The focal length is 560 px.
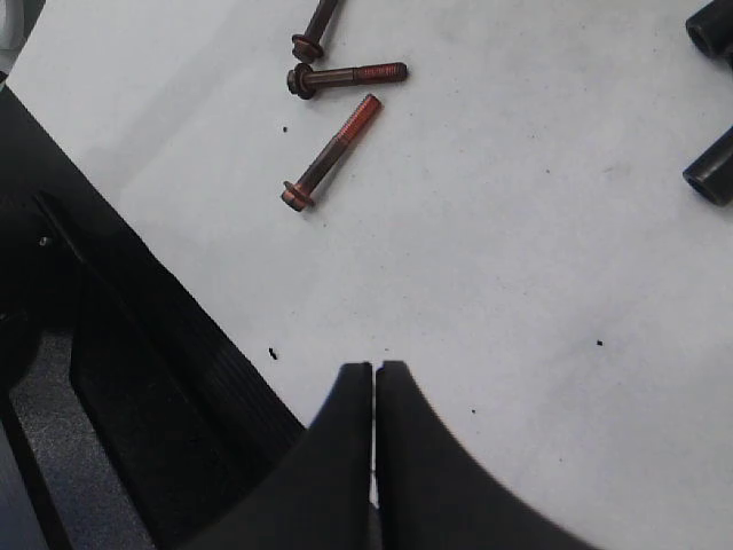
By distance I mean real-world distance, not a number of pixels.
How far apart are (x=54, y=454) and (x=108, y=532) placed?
82mm

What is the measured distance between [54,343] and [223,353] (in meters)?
0.17

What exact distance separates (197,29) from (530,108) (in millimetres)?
283

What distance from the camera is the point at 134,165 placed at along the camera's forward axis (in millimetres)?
422

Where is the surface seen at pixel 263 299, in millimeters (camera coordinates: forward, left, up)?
(313, 61, -28)

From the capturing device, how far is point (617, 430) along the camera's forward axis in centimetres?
19.9

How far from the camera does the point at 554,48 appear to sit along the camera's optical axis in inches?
9.87

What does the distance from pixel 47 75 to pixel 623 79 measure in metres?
0.54

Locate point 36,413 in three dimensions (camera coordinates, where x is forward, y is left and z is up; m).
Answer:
(0.401, 0.239, -0.116)

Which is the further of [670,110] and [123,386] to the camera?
[123,386]

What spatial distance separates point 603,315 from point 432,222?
87 millimetres

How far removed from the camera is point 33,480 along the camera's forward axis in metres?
0.38

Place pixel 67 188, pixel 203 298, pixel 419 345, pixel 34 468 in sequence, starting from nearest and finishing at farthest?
pixel 419 345
pixel 203 298
pixel 34 468
pixel 67 188

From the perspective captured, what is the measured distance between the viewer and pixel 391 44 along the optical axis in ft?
1.01

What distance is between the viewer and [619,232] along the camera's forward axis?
21.6cm

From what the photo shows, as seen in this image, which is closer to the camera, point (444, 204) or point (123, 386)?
point (444, 204)

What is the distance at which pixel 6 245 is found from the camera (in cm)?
43.2

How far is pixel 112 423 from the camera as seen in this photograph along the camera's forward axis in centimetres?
34.9

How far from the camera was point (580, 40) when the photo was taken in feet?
0.80

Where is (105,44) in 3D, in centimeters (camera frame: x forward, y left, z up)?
(50.0, 23.6, 18.1)

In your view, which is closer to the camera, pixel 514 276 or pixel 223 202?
pixel 514 276

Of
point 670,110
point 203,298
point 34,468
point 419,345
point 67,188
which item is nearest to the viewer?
point 670,110

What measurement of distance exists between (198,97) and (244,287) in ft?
0.51
